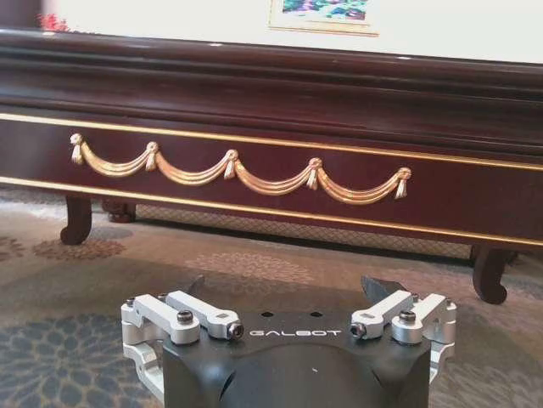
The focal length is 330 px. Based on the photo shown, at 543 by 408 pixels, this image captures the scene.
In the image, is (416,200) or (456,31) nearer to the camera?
(416,200)

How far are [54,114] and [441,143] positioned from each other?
49.7 cm

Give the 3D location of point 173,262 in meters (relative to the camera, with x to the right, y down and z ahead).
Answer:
(-0.325, 0.193, 1.152)

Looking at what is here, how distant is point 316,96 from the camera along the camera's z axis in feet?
1.28

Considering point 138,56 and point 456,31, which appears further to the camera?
point 456,31

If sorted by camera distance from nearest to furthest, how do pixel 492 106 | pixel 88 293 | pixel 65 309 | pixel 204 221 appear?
1. pixel 492 106
2. pixel 65 309
3. pixel 88 293
4. pixel 204 221

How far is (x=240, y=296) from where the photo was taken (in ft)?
3.04

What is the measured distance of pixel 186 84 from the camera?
40.5 cm

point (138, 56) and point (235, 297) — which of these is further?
point (235, 297)

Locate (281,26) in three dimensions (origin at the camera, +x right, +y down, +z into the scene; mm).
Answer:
(100, -1282, 2354)

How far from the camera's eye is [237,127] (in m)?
0.42

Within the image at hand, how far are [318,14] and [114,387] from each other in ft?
8.20

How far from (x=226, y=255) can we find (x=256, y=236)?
1.147ft

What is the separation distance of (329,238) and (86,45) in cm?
127.7

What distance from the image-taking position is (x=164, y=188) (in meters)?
0.45

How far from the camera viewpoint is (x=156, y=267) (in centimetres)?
108.5

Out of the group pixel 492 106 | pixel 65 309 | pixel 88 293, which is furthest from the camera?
pixel 88 293

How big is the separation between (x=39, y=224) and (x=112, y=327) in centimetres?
102.0

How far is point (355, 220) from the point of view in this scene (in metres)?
0.42

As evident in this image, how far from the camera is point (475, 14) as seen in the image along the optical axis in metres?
2.20

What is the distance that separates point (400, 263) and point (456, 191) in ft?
3.73

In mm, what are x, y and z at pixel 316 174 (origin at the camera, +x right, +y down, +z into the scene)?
(62, -40, 413)

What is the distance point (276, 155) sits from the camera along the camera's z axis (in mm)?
417
